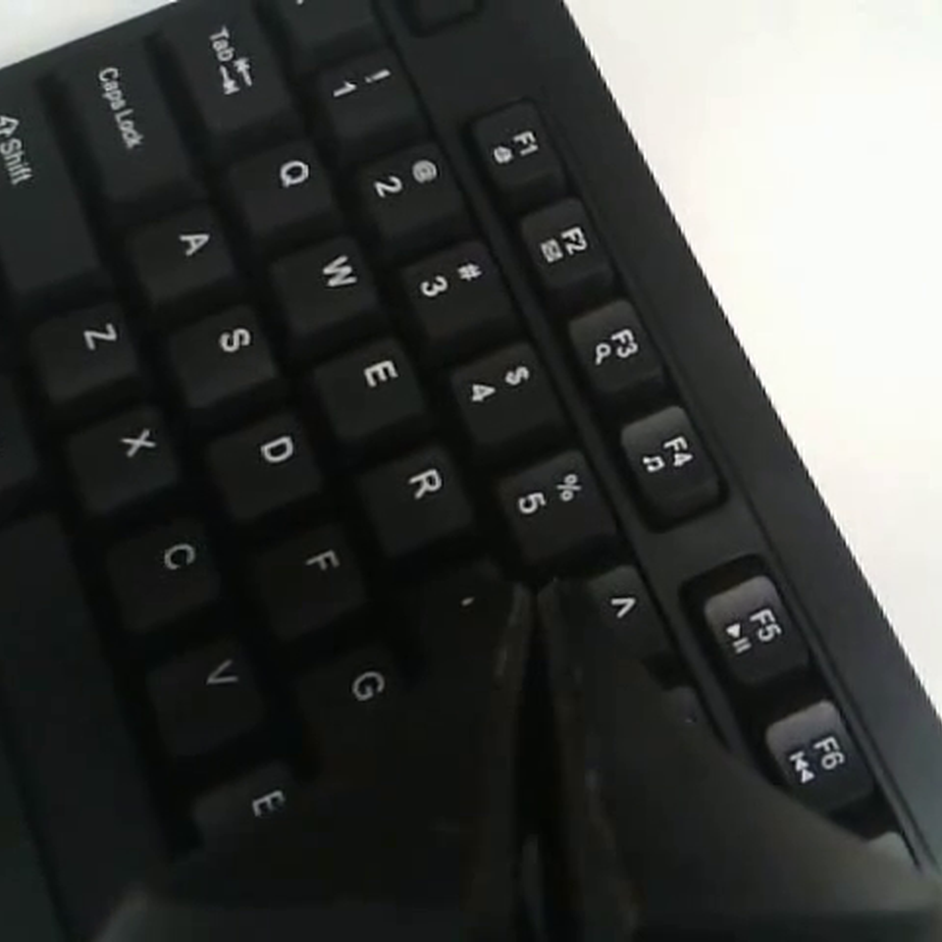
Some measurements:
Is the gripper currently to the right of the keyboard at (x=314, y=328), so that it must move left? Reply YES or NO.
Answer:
YES
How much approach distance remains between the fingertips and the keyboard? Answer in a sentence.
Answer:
The keyboard lies ahead of the gripper tips, along the gripper axis, by 4.8 cm.
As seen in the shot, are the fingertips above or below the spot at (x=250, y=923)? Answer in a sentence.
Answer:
In the shot, the fingertips are above the spot at (x=250, y=923).
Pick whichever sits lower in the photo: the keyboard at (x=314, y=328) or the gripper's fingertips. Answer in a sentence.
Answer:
The gripper's fingertips are lower in the photo.
